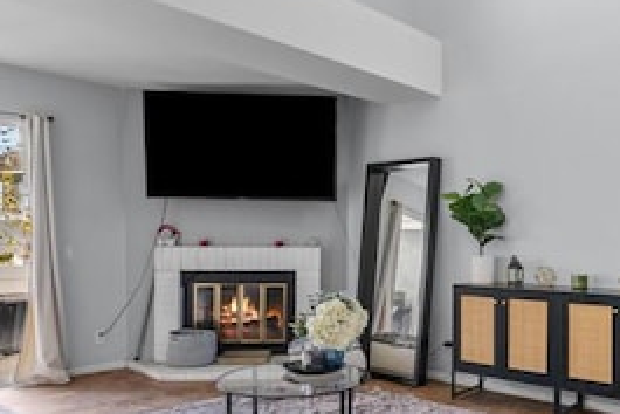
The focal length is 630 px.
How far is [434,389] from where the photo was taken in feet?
15.1

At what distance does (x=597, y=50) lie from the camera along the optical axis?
404 cm

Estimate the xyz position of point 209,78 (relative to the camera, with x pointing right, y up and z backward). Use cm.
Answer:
(-74, 102, -537)

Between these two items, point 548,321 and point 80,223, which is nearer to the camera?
point 548,321

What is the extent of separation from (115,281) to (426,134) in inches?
118

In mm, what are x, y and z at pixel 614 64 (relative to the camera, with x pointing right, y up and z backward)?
(2052, 961, -3947)

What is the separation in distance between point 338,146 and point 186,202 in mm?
1467

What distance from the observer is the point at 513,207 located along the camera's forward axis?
446cm

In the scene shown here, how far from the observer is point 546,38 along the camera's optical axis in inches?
171

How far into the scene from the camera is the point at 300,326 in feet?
10.9

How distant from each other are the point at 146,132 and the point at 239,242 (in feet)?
4.03

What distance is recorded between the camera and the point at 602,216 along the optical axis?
155 inches

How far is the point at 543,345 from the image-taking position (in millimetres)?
3831

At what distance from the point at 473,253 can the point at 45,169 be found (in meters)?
3.41

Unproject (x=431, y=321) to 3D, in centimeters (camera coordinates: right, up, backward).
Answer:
(102, -94, -497)

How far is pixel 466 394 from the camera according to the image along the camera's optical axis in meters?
4.42

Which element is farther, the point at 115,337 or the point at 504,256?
the point at 115,337

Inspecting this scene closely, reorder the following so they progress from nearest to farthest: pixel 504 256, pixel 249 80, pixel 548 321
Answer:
pixel 548 321 < pixel 504 256 < pixel 249 80

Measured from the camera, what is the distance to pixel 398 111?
17.6 feet

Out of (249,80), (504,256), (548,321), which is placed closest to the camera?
(548,321)

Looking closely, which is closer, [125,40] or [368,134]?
[125,40]

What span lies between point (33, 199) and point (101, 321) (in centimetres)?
116

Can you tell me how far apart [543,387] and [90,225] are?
3.97m
